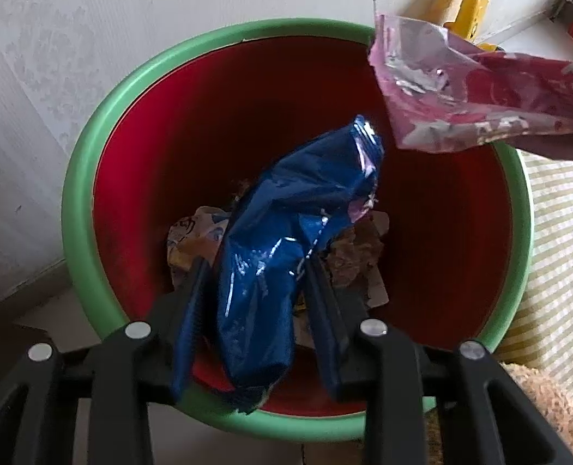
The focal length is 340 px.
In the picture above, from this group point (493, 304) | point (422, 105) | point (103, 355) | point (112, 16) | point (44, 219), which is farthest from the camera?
point (44, 219)

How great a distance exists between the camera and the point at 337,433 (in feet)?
0.368

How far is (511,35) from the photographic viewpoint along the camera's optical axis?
1076 millimetres

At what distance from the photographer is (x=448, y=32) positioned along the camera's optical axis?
0.106 metres

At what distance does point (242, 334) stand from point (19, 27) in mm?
279

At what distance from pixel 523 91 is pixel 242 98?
192 mm

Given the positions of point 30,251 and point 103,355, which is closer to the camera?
point 103,355

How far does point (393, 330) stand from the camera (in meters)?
0.080

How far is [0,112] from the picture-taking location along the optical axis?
212mm

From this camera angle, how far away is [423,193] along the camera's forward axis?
0.240 metres

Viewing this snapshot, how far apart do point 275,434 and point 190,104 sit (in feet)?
0.650

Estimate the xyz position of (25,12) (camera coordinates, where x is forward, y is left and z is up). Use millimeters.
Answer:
(157, 201, 162)

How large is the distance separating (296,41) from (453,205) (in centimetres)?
15.5

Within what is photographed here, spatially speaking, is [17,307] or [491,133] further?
[17,307]

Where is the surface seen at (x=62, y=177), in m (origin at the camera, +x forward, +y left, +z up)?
(0.339, 0.270, 0.058)

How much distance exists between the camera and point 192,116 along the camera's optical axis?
0.217 metres

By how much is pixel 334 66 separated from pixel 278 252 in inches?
6.63

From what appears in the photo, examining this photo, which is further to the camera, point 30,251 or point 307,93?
point 30,251

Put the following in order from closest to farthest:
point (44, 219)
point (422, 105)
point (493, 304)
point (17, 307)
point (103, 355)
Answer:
point (103, 355)
point (422, 105)
point (493, 304)
point (44, 219)
point (17, 307)

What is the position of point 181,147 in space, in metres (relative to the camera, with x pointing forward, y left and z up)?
(0.229, 0.076, 0.061)

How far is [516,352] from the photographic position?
0.544 feet

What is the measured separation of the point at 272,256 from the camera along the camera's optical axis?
0.346ft

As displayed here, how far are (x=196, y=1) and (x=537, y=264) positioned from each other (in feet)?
1.187
